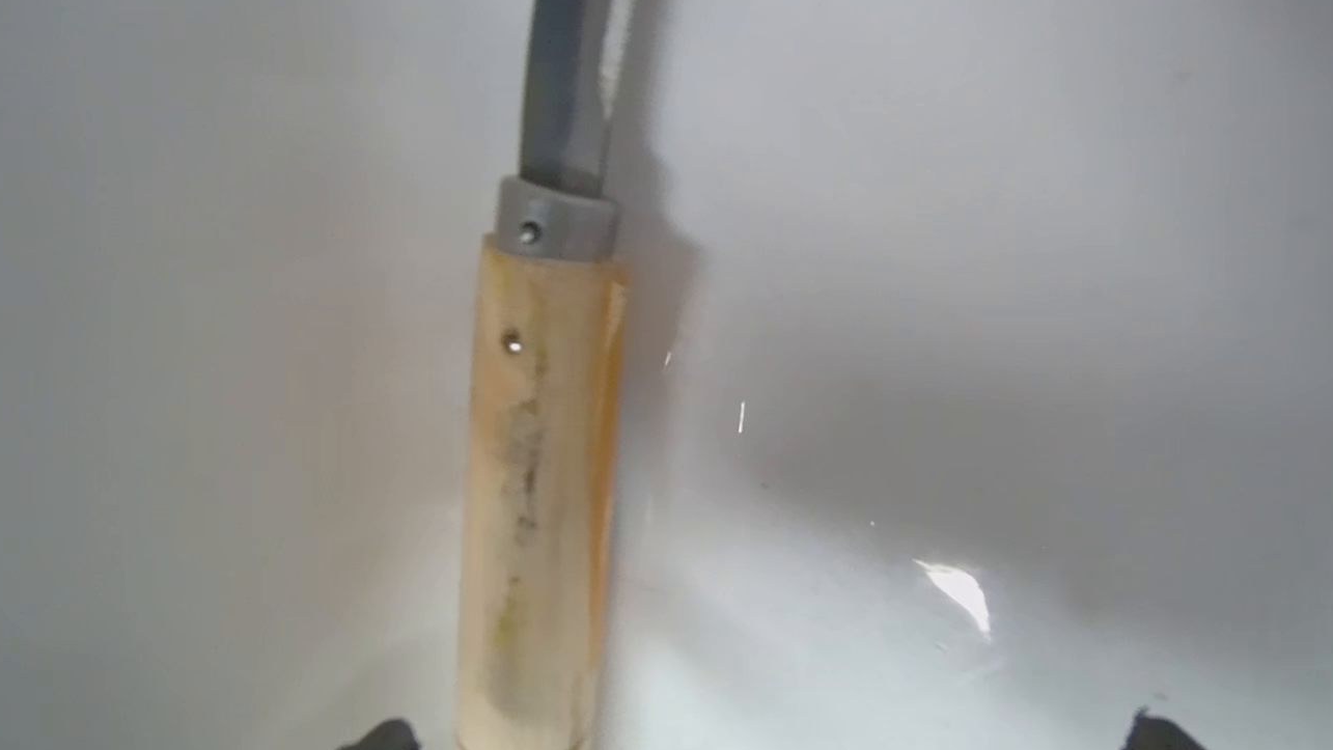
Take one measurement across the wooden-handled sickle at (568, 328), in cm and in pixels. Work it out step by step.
Real size ≈ 2.1 cm
Edges: (476, 319), (620, 334)
Apparent size = √((620 - 476)² + (334 - 319)²) = 145 px
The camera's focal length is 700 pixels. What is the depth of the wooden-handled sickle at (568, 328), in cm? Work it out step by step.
Depth = focal length · real size / apparent size = 700 · 2.1 / 145 = 10.1 cm
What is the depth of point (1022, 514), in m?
0.110
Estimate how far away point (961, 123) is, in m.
0.095
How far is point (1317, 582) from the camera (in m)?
0.106
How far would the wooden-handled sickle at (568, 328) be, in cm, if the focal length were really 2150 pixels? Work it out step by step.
Depth = focal length · real size / apparent size = 2150 · 2.1 / 145 = 31.1 cm
